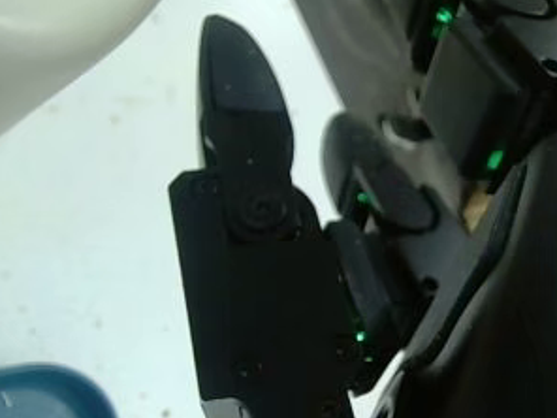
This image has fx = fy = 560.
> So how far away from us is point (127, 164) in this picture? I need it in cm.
From the lens, point (127, 164) is about 30.6 cm away.
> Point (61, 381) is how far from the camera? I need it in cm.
The camera sees point (61, 381) at a depth of 23.2 cm.
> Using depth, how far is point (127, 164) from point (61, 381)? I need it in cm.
A string stretched from point (127, 164) to point (61, 381) would measure 11.6 cm.
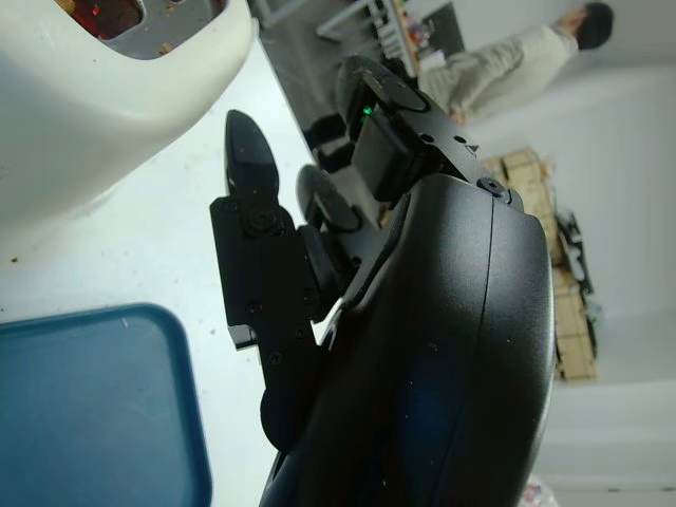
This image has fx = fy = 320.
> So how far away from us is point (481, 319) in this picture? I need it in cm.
From the lens, point (481, 319) is about 6.0 cm away.
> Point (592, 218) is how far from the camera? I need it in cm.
The camera sees point (592, 218) at a depth of 269.9 cm.
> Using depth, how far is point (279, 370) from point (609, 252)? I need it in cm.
A string stretched from point (279, 370) to point (609, 252) would measure 358.0 cm.
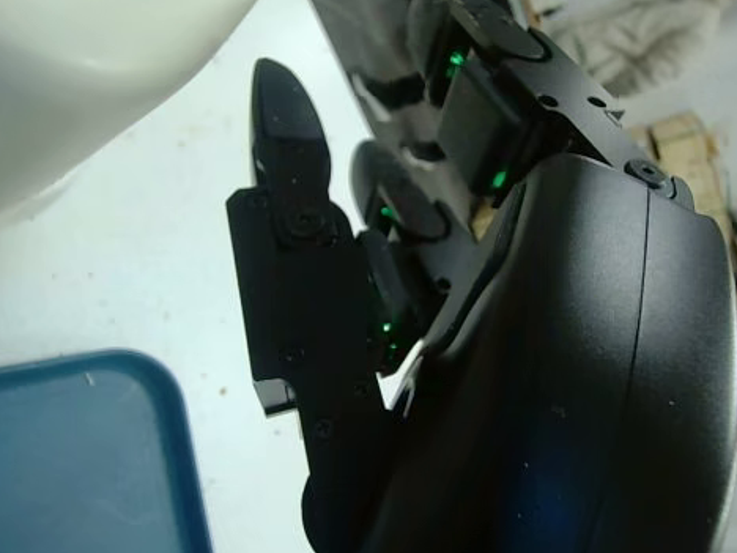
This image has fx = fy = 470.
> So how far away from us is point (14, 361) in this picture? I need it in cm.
From the lens, point (14, 361) is about 19.7 cm away.
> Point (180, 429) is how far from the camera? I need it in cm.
The camera sees point (180, 429) at a depth of 23.6 cm.
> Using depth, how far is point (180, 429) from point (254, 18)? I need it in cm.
A string stretched from point (180, 429) to point (254, 18) would measure 31.7 cm.
